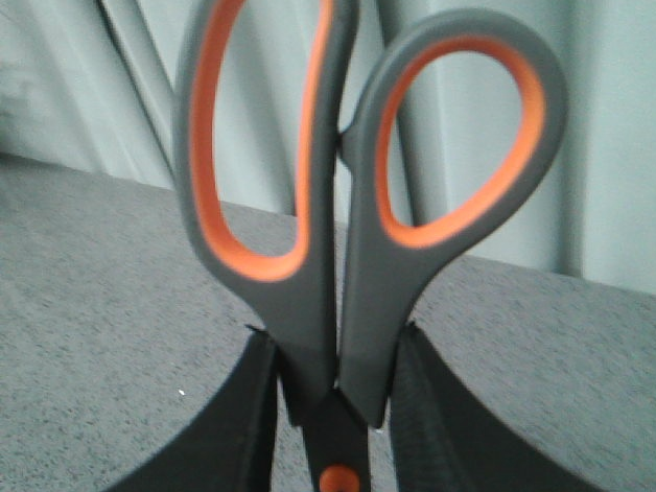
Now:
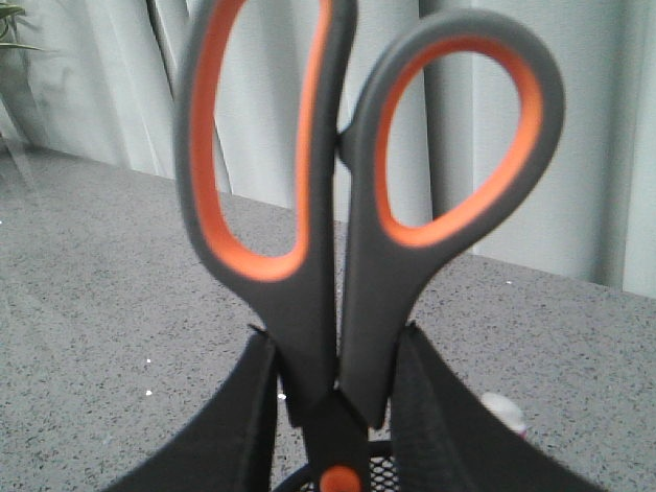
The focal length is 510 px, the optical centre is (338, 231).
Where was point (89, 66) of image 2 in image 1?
[48, 77]
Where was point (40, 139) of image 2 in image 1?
[5, 147]
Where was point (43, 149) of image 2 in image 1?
[12, 156]
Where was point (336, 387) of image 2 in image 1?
moved
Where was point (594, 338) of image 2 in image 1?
[562, 331]
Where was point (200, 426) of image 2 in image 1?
on the gripper
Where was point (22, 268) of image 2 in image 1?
[29, 303]
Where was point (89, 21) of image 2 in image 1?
[42, 33]
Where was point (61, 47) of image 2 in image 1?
[15, 59]
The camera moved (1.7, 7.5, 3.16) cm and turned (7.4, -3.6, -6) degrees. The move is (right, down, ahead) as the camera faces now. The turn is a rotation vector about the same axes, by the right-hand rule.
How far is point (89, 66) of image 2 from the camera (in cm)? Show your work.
Match in image 1: (48, 77)
Lens distortion: small
With the camera's turn undone = (48, 77) rotated by (-7.4, 3.6, 6) degrees = (110, 124)
Disparity in y = 124 - 66 = 58 px
Pixels from centre = 124 - 231 = -107 px
Depth = (focal length * move down - pixels from centre * move ahead) / disparity = (510 * 7.5 - (-107) * 3.16) / 58 = (3825 - (-338.12)) / 58 = 4163.12 / 58 = 71.8 cm
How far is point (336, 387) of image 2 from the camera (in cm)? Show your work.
Match in image 1: it moved, so can't triangulate
Estimated depth: about 12.4 cm
